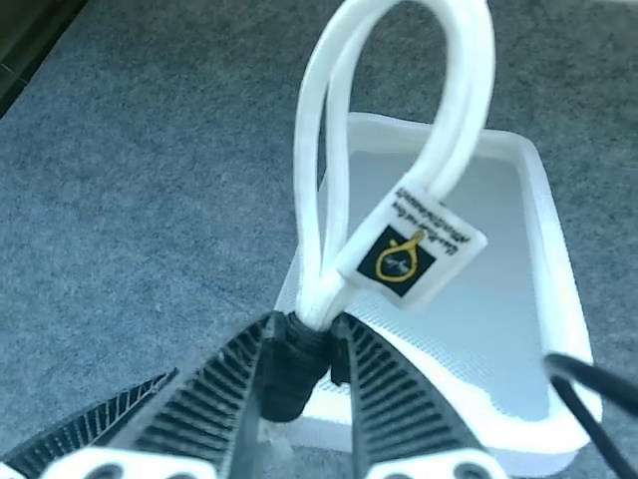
1. how far apart the spot at pixel (282, 418) and the pouch at (479, 299)
I need it in mm. Tell me briefly.
Roughly 139 millimeters.
2. How far does the spot at pixel (115, 44) lie from the point of view of this shot in mm? Tell me briefly.
About 459 millimeters from the camera.
3. The pouch at (479, 299) is how far from the camera in mm? Answer in a sentence.
It's about 234 millimeters away.
4. Distance of the spot at pixel (394, 412) from the lens in mm? Tell me briefly.
Roughly 90 millimeters.
5. distance camera the spot at pixel (282, 418)
I need it in mm. Answer in a sentence.
I'd say 132 millimeters.
